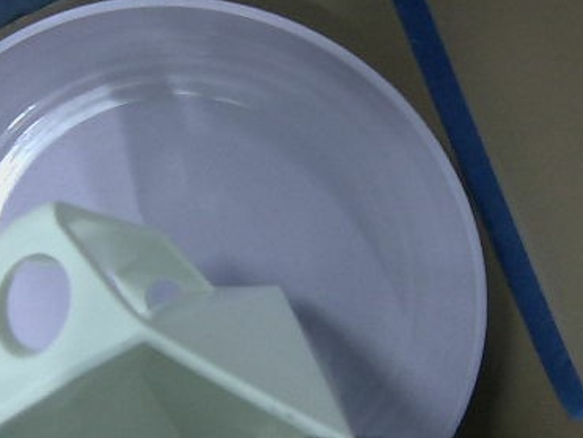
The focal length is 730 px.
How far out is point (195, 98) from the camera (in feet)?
0.772

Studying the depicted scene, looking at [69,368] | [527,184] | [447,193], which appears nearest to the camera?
[69,368]

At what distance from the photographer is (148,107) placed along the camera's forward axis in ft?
0.782

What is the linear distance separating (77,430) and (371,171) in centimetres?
11.8

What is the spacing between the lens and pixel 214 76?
0.231 meters

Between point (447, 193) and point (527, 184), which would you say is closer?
point (447, 193)

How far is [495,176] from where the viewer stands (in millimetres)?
249

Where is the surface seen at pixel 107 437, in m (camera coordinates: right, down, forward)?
(-0.049, 0.058, 0.194)

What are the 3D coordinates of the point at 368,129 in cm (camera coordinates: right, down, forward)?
(2.5, -2.9, 23.1)

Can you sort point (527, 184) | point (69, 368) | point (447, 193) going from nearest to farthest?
point (69, 368) → point (447, 193) → point (527, 184)

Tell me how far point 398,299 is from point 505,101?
0.076 meters

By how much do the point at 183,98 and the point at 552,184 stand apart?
0.129 meters

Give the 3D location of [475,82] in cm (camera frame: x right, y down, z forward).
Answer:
(6.1, -4.6, 24.2)

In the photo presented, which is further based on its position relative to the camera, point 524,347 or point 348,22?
point 524,347

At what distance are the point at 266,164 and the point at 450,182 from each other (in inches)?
2.40

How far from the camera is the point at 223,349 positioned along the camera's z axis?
0.556 ft

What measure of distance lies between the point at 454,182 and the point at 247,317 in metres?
0.078

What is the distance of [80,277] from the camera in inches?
6.79

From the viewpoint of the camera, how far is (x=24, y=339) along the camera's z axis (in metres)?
0.256

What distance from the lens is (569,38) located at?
9.37 inches

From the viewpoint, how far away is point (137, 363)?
0.197 meters

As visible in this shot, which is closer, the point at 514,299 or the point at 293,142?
the point at 293,142

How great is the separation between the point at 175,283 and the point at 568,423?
155 millimetres
